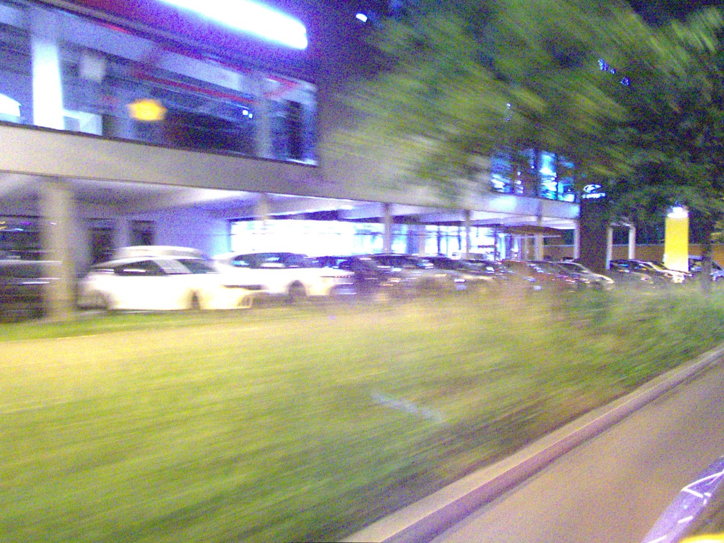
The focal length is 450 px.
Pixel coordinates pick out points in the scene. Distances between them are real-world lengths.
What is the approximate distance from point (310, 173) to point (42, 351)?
11.1 meters

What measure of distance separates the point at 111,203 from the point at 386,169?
21.7 metres

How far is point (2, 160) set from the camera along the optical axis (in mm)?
9657

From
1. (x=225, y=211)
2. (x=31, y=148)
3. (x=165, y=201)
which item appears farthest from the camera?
(x=225, y=211)

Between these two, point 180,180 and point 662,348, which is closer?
point 662,348

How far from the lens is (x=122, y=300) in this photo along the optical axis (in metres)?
9.68

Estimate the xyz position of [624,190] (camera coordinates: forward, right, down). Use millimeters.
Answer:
(15156, 8516, -2546)

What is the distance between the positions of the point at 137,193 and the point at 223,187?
7.55 metres

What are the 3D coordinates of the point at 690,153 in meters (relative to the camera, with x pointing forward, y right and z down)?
(13.73, 9.60, -3.34)

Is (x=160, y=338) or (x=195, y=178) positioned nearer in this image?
(x=160, y=338)

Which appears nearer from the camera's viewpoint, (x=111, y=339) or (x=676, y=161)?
(x=111, y=339)

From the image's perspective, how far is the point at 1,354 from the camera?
5281mm

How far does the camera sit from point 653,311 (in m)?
7.76

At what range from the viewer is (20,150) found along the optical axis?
9859 mm

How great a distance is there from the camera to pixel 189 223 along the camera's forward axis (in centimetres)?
2622

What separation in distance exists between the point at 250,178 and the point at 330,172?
10.8 ft

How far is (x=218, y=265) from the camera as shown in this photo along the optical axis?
409 inches

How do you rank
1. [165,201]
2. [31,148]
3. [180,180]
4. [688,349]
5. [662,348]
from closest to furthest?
[662,348]
[688,349]
[31,148]
[180,180]
[165,201]

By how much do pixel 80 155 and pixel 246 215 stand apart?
15136 mm

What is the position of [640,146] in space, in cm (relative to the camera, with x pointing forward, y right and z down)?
(1338, 797, -345)

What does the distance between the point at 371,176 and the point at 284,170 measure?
9.41 metres

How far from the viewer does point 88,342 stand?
627 centimetres

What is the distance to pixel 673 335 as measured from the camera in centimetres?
668
